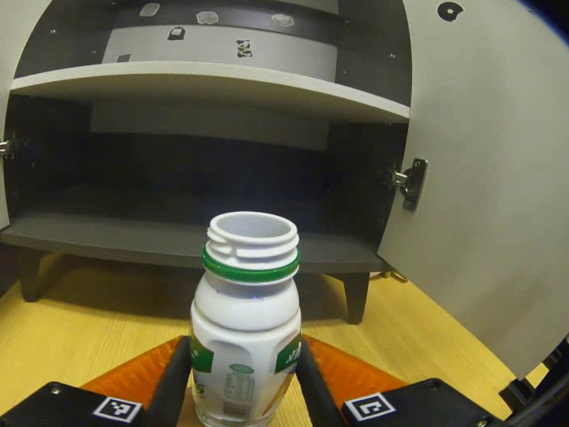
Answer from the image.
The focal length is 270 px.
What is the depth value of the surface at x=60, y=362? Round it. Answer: The surface at x=60, y=362 sits about 6 inches away.
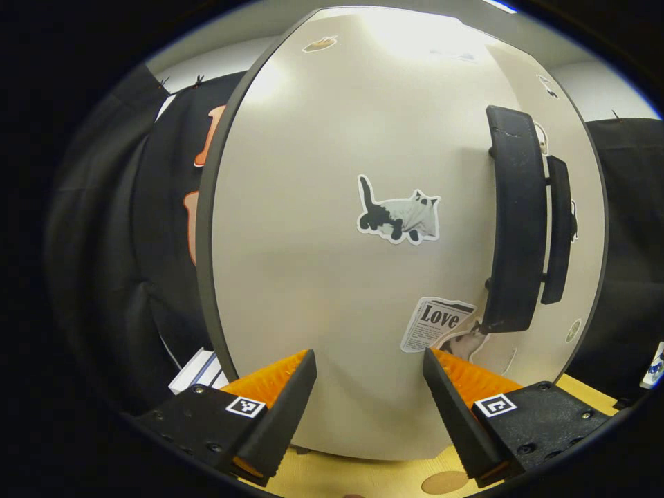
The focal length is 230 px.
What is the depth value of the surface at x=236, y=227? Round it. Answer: The surface at x=236, y=227 sits about 6 inches away.
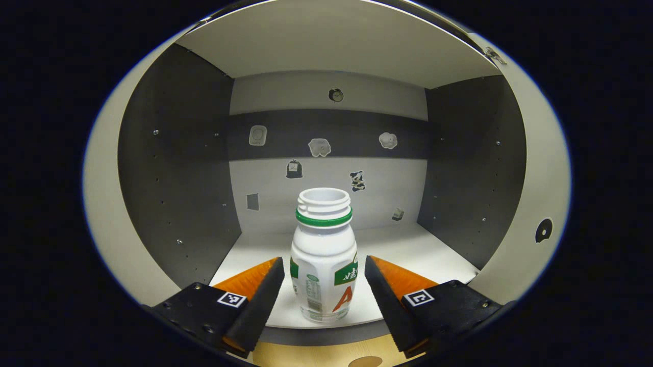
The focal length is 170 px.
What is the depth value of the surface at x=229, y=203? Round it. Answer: The surface at x=229, y=203 sits about 12 inches away.
